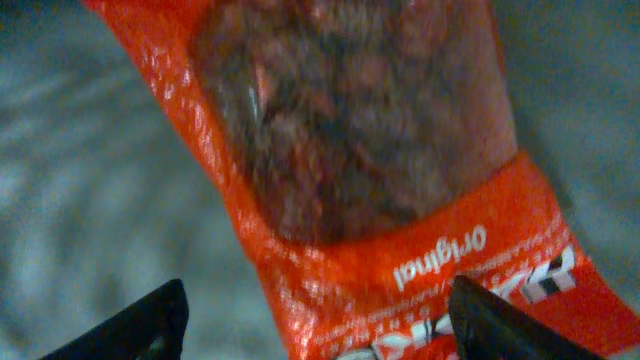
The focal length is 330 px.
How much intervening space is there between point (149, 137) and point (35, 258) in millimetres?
82

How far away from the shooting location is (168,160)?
158 mm

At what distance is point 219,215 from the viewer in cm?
15.9

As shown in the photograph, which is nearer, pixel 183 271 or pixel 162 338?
pixel 162 338

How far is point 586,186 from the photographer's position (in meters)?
0.157

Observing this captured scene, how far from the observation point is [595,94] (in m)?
0.153

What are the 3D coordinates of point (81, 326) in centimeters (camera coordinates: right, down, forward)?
(-11.8, 7.1, 15.7)

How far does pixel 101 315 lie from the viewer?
6.20 inches

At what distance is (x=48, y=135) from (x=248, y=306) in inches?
5.05

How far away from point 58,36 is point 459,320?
204 mm

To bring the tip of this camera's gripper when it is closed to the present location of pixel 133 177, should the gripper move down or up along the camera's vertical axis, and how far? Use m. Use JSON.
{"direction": "up", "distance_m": 0.035}

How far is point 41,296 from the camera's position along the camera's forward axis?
0.158 meters

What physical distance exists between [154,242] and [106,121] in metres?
0.063

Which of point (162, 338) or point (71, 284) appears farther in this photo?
point (71, 284)

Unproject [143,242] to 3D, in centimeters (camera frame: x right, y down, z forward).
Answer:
(-8.7, 3.0, 15.8)

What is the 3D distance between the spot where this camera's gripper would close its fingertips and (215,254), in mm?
82

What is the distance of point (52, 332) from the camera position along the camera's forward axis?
157 mm

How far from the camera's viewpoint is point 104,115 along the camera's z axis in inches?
6.15

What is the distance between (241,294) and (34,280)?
0.333ft

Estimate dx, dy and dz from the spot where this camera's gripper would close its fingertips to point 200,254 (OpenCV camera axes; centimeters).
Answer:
(-5.8, 0.2, 6.4)

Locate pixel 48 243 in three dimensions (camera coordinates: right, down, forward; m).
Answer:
(-0.134, 0.031, 0.158)

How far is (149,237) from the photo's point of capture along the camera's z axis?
0.159 meters

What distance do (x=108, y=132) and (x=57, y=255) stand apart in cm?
6.6

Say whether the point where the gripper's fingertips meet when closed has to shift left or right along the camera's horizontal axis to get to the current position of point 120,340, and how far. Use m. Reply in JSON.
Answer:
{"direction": "left", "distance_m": 0.040}
